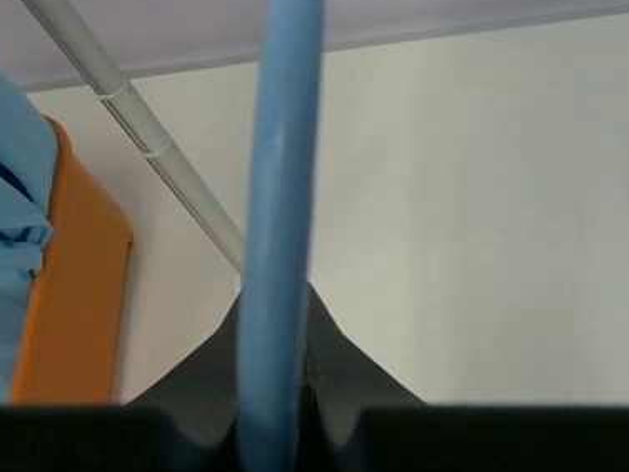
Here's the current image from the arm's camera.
- Compared with the spot at [386, 336], is the spot at [242, 69] closer to the camera?
- No
- What is the true 3D distance from the spot at [242, 69] to the spot at [504, 299] (cm)?
- The distance from the spot at [242, 69] to the spot at [504, 299] is 43.8 cm.
- Check whether the spot at [129, 471] lies at a greater depth than the spot at [87, 369].
- No
- need distance the spot at [386, 336] to the spot at [132, 14]
Use cm.
- Straight-line distance, the spot at [386, 336] to the spot at [132, 14]: 50.8 cm.
- What margin of depth does the spot at [132, 14] have over the spot at [504, 299] (cm)?
- The extra depth of the spot at [132, 14] over the spot at [504, 299] is 21.3 cm.
